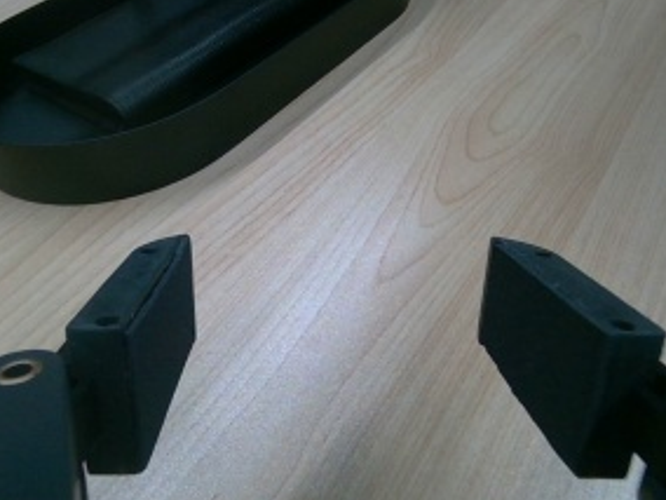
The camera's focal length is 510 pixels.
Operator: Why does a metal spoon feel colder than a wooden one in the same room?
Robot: Metal conducts heat away from your hand faster than wood does.
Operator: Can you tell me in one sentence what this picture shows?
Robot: It shows two dark gripper fingers held open above a wood-grain surface, with part of a black, round-ended container at the upper left.
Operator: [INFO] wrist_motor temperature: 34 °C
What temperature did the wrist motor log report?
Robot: 34 °C
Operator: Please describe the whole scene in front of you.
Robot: My two dark gripper fingers are apart, one on each side of the view, with nothing between them. Below is a pale surface with a wood-grain pattern and a soft sheen of reflected light. A black container with a rounded end and a raised dark shape inside it is partly visible at the upper left.
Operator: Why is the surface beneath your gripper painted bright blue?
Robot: It isn't blue; it's light wood-grain.
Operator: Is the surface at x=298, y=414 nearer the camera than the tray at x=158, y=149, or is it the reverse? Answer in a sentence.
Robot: The surface at x=298, y=414 is nearer.
